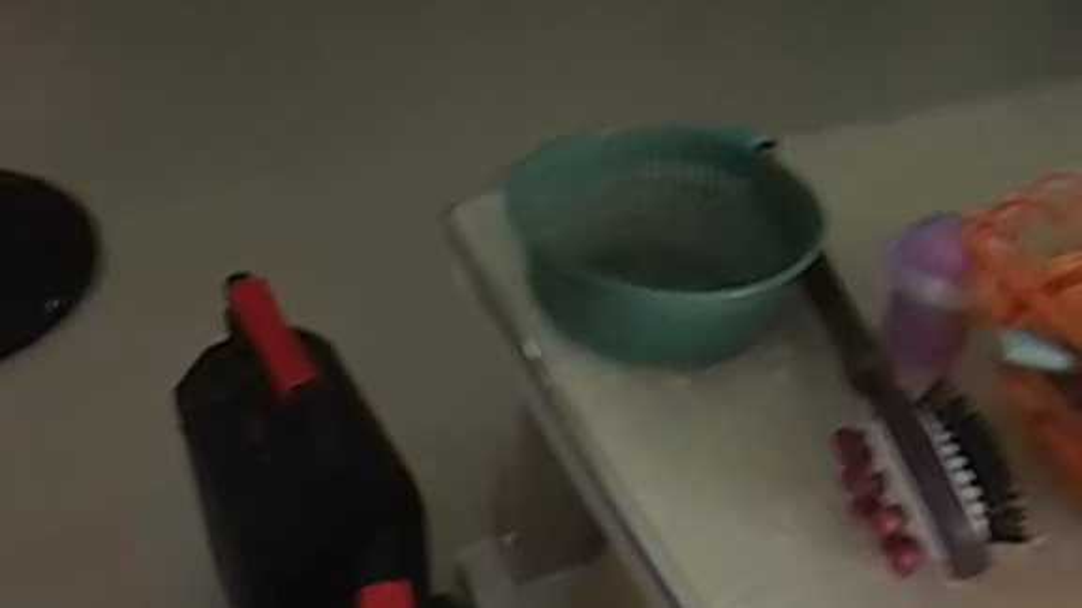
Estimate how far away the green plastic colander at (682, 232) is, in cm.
62.2
